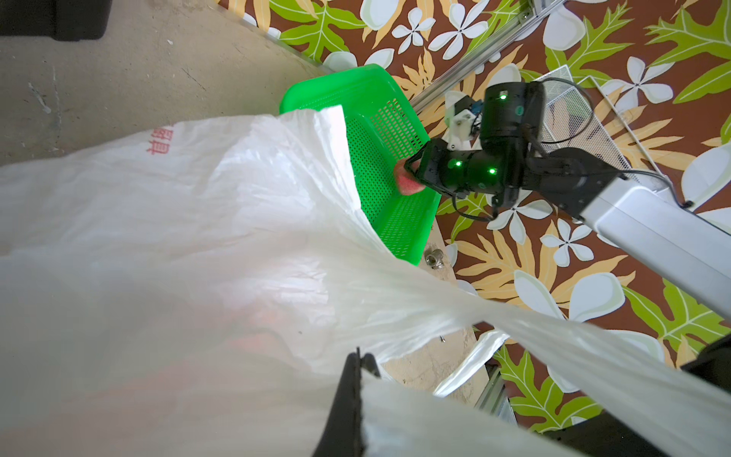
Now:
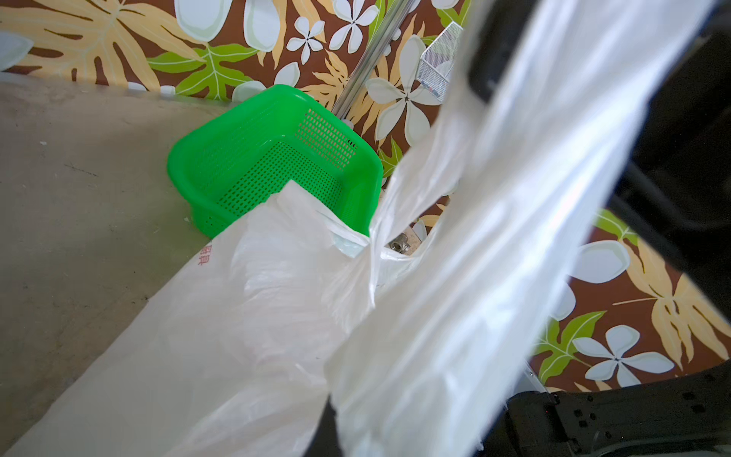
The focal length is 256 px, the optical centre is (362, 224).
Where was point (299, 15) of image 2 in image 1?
[417, 6]
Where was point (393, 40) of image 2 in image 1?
[489, 62]
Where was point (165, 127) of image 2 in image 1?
[267, 66]
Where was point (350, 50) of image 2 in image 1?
[445, 56]
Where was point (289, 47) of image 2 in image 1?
[394, 33]
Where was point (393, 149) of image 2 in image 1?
hidden
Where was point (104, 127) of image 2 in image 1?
[219, 47]
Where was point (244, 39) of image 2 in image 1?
[359, 10]
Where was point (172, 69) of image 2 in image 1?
[286, 14]
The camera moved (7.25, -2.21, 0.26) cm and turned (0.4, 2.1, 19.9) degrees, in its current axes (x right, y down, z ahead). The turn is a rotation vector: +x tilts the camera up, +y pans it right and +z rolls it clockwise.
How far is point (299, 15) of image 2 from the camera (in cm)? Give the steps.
Same point in image 1: (417, 6)
Lens distortion: small, but non-square pixels can throw off triangulation
Estimated depth: about 52.2 cm
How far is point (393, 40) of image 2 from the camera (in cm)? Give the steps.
Same point in image 1: (489, 62)
Lens distortion: small, but non-square pixels can throw off triangulation
Estimated depth: about 69.5 cm
